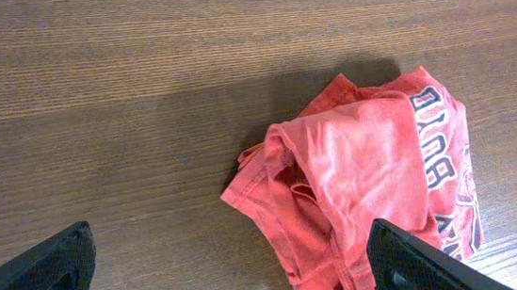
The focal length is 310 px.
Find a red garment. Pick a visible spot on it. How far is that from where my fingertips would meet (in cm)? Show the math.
Where the fingertips would meet: pixel (230, 236), depth ≈ 9.5 cm
Red garment: pixel (365, 161), depth ≈ 22.4 cm
Ahead = object depth - fingertip depth = 22.4 - 9.5 = 12.9 cm
Right of the fingertips ≈ 9.8 cm
Down from the fingertips ≈ -0.9 cm
Distance = √(ahead² + right² + down²) = √(12.9² + 9.8² + (-0.9)²) = 16.2 cm
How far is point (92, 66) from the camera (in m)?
0.25
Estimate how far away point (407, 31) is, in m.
0.34
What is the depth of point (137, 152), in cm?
25.9
